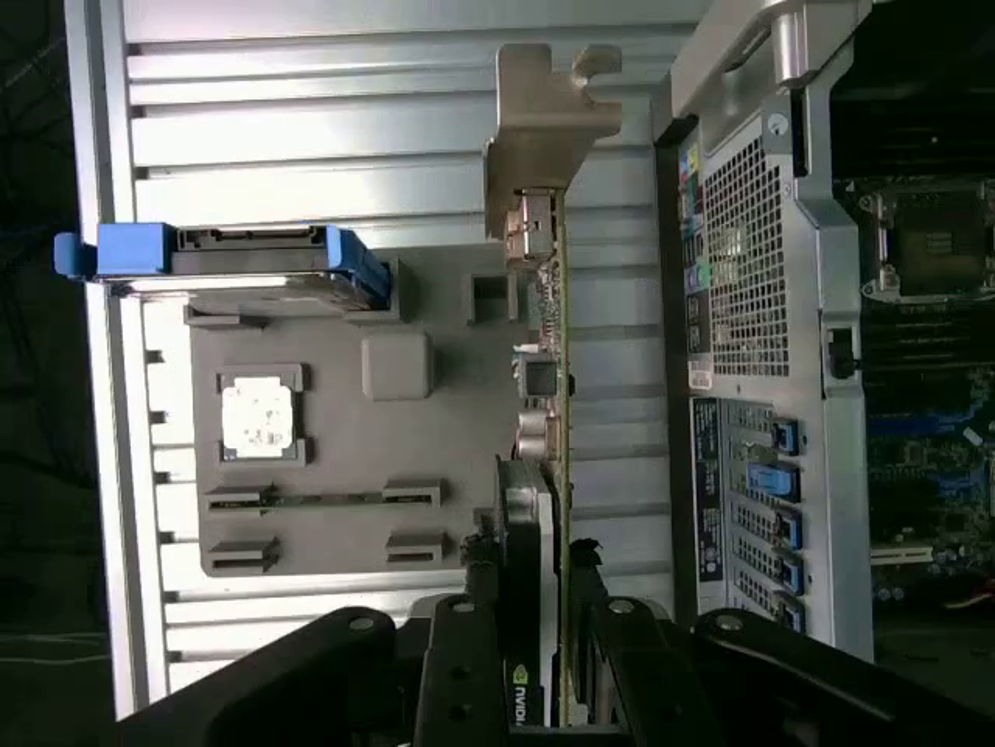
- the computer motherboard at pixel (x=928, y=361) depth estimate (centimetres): 39.0
